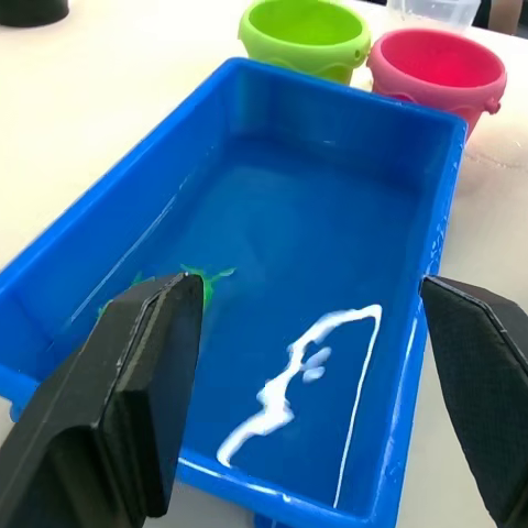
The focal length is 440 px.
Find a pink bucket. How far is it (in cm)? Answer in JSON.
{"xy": [440, 70], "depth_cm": 39.3}
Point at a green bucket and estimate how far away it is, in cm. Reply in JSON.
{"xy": [298, 46], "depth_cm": 32.7}
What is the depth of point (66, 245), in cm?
20.5
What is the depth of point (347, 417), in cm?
21.3
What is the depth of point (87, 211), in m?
0.212
